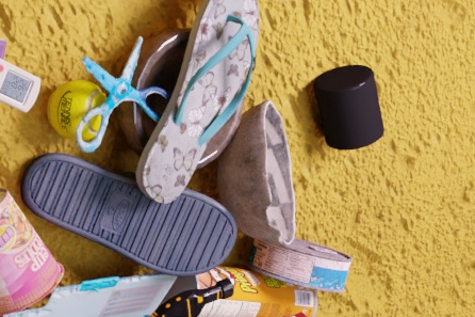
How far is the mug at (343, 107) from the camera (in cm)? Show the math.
Endpoints: (341, 66), (354, 149)
Physical size ≈ 11.1 cm
Apparent size = √((354 - 341)² + (149 - 66)²) = 84 px
Focal length ≈ 980 px
Distance = focal length · physical size / apparent size = 980 · 11.1 / 84 = 129.5 cm
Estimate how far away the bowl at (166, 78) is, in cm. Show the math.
Endpoints: (146, 42), (220, 154)
Physical size ≈ 15.4 cm
Apparent size = √((220 - 146)² + (154 - 42)²) = 134 px
Distance = focal length · physical size / apparent size = 980 · 15.4 / 134 = 112.6 cm
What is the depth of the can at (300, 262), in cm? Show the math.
Endpoints: (251, 249), (347, 277)
Physical size ≈ 13.0 cm
Apparent size = √((347 - 251)² + (277 - 249)²) = 100 px
Distance = focal length · physical size / apparent size = 980 · 13.0 / 100 = 127.4 cm
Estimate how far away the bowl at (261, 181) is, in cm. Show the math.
Endpoints: (264, 100), (280, 245)
Physical size ≈ 17.8 cm
Apparent size = √((280 - 264)² + (245 - 100)²) = 146 px
Distance = focal length · physical size / apparent size = 980 · 17.8 / 146 = 119.5 cm
